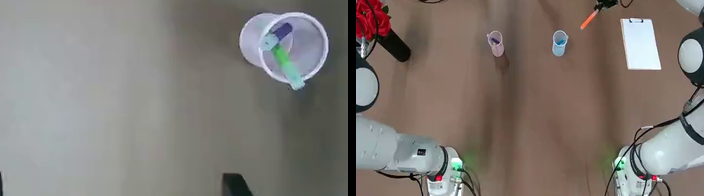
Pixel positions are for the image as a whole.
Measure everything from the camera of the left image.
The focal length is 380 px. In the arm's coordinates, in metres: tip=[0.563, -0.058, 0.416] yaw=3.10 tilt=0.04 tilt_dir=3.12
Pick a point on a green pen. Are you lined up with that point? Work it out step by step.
Green pen: pixel (287, 66)
Going straight down, the gripper lands at: (123, 55)
Error right in the image ≈ 0.209 m
Error up in the image ≈ -0.004 m
Image right, in the arm's axes = (cos(yaw), sin(yaw)) = (cos(3.10), sin(3.10)) = (-0.999, 0.042)
Image up, in the arm's axes = (-sin(yaw), cos(yaw)) = (-0.042, -0.999)
Move = error right × image right + error up × image up = 0.209 × (-0.999, 0.042) + (-0.004) × (-0.042, -0.999) = (-0.209, 0.013) m
New position = tip + move = (0.563, -0.058) + (-0.209, 0.013) = (0.354, -0.045) m
Length of the move = √((-0.209)² + 0.013²) = 0.209 m
Lined up (within 0.02 m)? 0.209 ≥ 0.02, so no
